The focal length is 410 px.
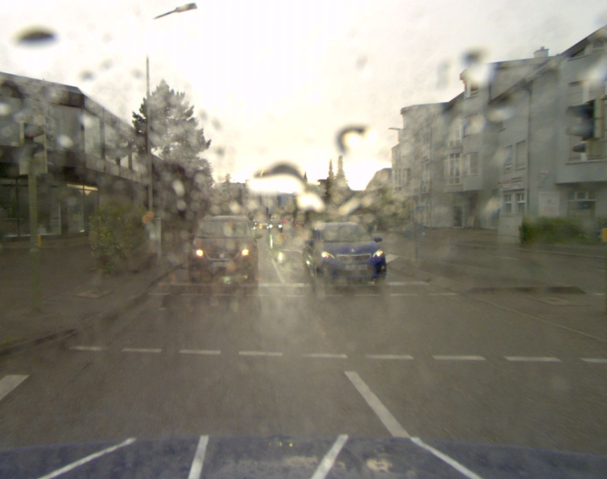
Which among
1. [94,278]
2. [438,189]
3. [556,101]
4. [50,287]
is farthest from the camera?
[438,189]

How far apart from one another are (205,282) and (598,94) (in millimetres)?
26084

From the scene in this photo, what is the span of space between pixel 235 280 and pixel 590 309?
701cm

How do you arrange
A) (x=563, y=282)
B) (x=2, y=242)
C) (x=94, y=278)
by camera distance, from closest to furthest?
(x=94, y=278), (x=563, y=282), (x=2, y=242)

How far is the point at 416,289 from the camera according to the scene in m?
10.0

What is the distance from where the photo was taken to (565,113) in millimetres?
27304

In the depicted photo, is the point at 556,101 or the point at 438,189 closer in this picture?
the point at 556,101

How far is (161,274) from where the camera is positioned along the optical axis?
37.3 ft

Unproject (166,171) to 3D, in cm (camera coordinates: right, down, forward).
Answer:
(-1198, -581, 3347)

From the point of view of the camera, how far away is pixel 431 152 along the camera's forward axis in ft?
131

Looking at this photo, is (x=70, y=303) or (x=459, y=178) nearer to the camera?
(x=70, y=303)

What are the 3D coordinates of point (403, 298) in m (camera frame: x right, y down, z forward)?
(1.83, 1.18, 9.05)

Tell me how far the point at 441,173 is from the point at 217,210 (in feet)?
98.7

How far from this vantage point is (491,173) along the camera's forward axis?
1314 inches

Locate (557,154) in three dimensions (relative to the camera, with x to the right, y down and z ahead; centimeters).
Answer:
(1399, -497, 2806)

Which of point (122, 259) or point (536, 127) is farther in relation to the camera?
point (536, 127)

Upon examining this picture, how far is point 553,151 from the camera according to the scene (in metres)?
28.0

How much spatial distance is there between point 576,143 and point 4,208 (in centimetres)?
3786

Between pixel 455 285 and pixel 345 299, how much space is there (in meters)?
2.54

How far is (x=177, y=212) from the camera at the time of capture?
3762cm

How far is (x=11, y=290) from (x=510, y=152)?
31.8 meters

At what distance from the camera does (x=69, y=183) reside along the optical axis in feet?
64.8

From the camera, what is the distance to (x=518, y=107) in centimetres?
3016
